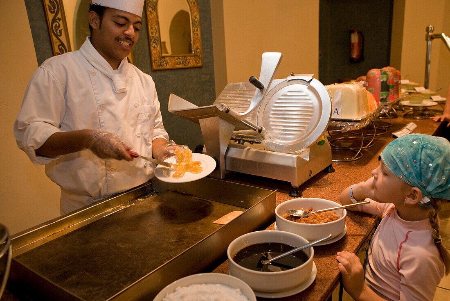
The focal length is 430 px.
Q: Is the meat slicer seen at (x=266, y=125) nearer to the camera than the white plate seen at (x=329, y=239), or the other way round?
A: white plate
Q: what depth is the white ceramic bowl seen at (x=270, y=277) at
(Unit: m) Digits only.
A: 0.94
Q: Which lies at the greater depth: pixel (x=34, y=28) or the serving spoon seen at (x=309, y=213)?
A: pixel (x=34, y=28)
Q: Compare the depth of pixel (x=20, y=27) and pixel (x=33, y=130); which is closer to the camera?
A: pixel (x=33, y=130)
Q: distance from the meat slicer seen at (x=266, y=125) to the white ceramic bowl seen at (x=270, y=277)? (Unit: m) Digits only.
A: 0.74
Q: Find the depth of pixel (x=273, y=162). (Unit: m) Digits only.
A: 1.50
